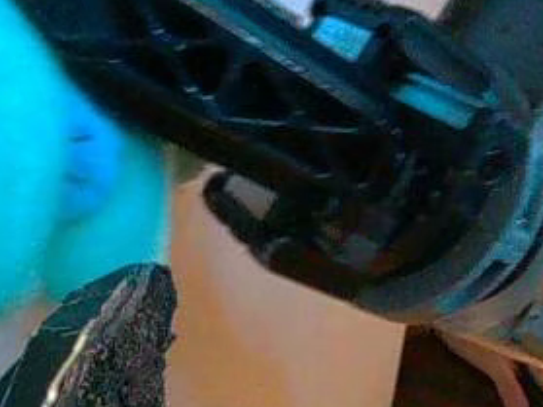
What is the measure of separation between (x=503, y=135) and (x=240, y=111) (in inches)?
1.94

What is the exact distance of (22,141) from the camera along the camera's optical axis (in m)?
0.11

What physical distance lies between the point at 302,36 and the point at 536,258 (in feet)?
0.26

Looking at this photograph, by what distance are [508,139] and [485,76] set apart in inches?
0.48

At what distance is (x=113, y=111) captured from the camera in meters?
0.12

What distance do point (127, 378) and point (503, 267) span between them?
0.310ft

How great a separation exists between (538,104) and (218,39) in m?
0.07

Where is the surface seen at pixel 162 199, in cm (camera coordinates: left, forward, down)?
(1.7, 12.7, -0.1)

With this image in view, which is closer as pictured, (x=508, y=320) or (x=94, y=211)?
(x=94, y=211)

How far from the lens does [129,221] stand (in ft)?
0.41

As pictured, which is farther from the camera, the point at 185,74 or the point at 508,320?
the point at 508,320

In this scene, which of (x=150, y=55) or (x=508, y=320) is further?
(x=508, y=320)

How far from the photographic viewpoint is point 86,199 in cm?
12.0

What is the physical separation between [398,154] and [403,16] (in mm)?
24

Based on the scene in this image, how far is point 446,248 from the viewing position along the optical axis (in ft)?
0.49

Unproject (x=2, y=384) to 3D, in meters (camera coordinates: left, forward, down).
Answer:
(0.027, 0.081, 0.018)

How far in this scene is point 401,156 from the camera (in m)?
0.13

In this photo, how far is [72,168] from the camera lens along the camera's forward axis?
11.8 cm

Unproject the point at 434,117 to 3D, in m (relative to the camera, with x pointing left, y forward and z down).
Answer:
(-0.028, 0.134, -0.015)

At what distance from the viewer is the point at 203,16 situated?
11.6 cm

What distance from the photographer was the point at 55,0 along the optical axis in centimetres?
11.0
